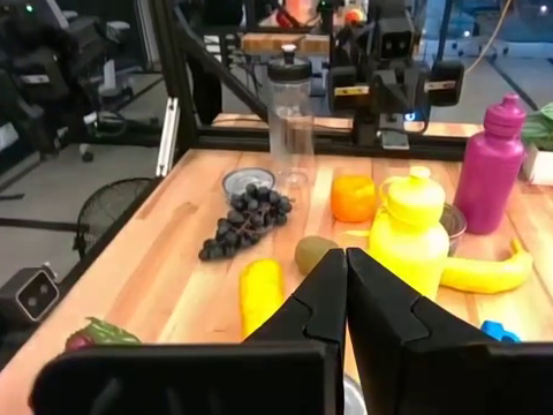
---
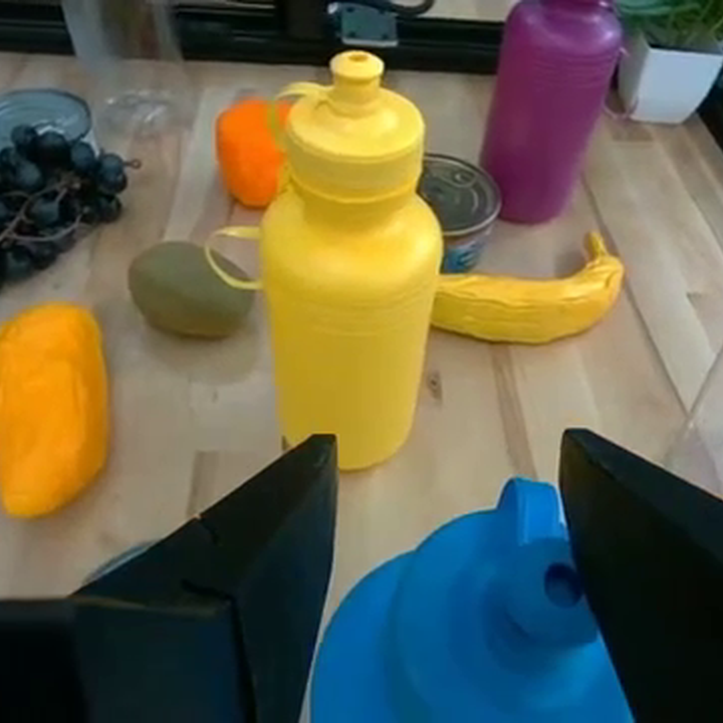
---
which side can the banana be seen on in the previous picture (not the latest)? right
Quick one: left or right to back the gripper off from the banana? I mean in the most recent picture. left
